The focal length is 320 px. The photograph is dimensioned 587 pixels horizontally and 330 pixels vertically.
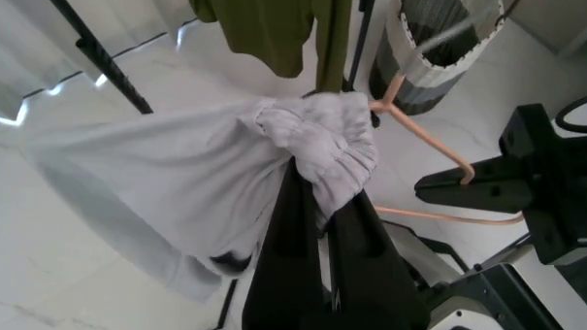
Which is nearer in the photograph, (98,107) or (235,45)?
(235,45)

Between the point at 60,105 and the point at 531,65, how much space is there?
2208mm

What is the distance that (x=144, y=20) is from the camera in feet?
4.798

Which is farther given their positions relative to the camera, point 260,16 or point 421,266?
point 421,266

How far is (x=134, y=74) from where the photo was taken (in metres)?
1.479

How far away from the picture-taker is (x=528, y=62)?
151.1cm

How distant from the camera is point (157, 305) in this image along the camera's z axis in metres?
1.105

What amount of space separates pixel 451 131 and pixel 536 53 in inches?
25.30

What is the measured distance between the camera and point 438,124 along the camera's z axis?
137.6 cm

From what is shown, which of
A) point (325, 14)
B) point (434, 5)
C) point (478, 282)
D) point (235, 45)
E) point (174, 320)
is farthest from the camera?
point (434, 5)

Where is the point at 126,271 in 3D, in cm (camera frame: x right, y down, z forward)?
(-62.0, 39.5, 115.0)

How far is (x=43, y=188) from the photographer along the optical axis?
4.184ft

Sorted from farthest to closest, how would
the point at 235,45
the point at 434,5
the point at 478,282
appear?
the point at 434,5 → the point at 235,45 → the point at 478,282

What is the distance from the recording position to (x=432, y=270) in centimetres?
90.2

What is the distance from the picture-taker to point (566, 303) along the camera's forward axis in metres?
0.458

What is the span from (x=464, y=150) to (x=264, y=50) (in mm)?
956

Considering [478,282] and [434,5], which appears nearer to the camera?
[478,282]

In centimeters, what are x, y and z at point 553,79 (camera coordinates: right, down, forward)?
(121.2, -40.1, 148.1)

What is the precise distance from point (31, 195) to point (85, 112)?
41.5 cm

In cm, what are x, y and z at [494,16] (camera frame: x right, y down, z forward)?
(59.5, -44.2, 93.9)

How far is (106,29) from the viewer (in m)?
1.405

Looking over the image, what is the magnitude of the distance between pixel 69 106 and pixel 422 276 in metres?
1.601

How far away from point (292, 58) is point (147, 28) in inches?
39.13
